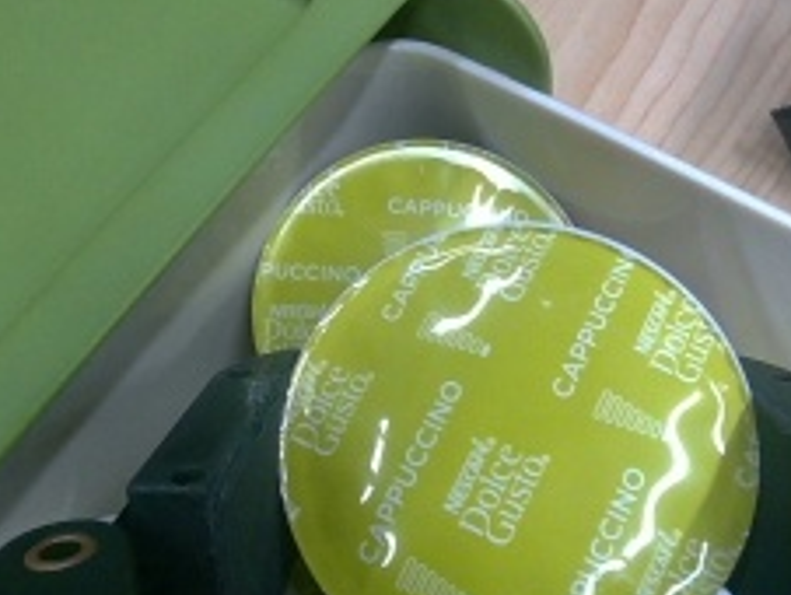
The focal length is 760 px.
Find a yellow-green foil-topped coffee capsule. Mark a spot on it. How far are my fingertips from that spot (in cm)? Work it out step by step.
Where the fingertips would meet: at (495, 436), depth ~ 11.4 cm
Yellow-green foil-topped coffee capsule: at (519, 477), depth ~ 7.2 cm
Ahead = object depth - fingertip depth = 7.2 - 11.4 = -4.2 cm
Right of the fingertips ~ -0.1 cm
Down from the fingertips ~ 0.1 cm
Straight-line distance = sqrt(ahead**2 + right**2 + down**2) = sqrt((-4.2)**2 + (-0.1)**2 + 0.1**2) = 4.2 cm
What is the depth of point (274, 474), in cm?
8.2
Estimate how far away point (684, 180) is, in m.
0.104
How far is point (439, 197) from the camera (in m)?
0.114
